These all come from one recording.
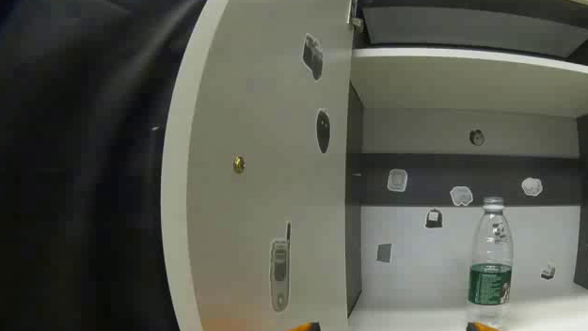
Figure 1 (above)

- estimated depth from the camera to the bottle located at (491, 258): 30.4 cm
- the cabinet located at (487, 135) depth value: 51.3 cm
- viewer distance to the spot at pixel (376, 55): 36.3 cm
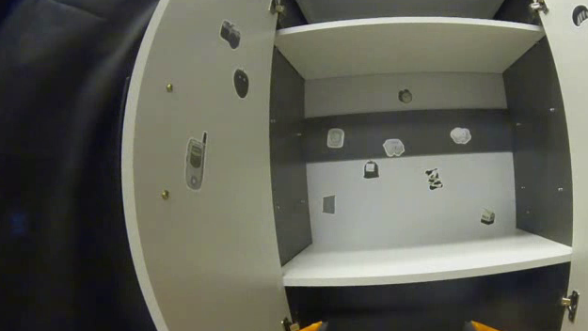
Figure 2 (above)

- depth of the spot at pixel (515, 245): 40.9 cm
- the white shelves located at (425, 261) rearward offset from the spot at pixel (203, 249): 15.9 cm
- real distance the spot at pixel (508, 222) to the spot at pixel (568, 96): 39.2 cm
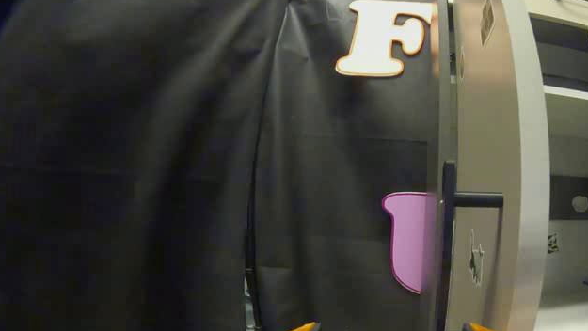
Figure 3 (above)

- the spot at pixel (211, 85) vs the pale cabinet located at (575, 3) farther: the spot at pixel (211, 85)
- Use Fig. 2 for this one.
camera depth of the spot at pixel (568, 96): 29.3 cm
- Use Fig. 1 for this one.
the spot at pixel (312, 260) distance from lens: 22.0 cm
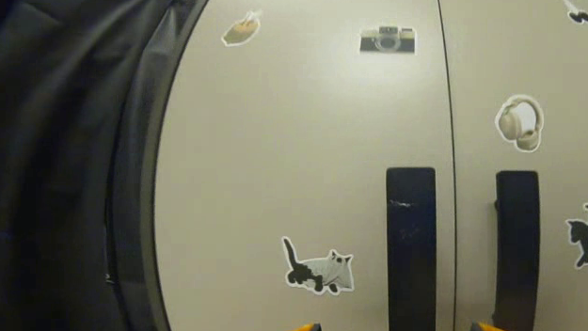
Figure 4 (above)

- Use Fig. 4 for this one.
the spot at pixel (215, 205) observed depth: 22.4 cm
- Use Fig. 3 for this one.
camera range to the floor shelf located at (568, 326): 27.6 cm
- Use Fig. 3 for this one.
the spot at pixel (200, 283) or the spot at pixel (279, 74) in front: the spot at pixel (200, 283)
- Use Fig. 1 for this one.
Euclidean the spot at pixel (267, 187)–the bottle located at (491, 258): 32.3 cm
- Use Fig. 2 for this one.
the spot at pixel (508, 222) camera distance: 54.8 cm
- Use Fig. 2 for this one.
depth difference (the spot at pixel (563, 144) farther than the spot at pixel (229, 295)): 5.3 cm
